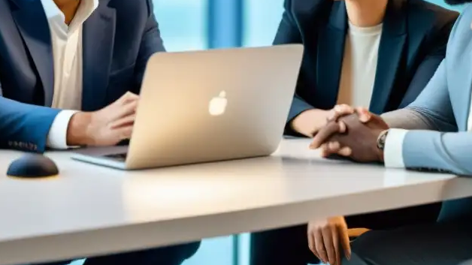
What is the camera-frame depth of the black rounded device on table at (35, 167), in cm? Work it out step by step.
Edge pixels: (7, 170), (58, 170)
True span across the view ≈ 10.4 cm
Span in pixels = 58 − 7 = 51 px
Focal length ≈ 1180 px
Depth = focal length × true span ÷ span in pixels = 1180 × 10.4 ÷ 51 = 240.6 cm
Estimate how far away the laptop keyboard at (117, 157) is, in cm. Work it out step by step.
Edge pixels: (105, 156), (126, 154)
True span across the view ≈ 4.7 cm
Span in pixels = √((126 − 105)² + (156 − 154)²) = 21 px
Depth = focal length × true span ÷ span in pixels = 1180 × 4.7 ÷ 21 = 264.1 cm
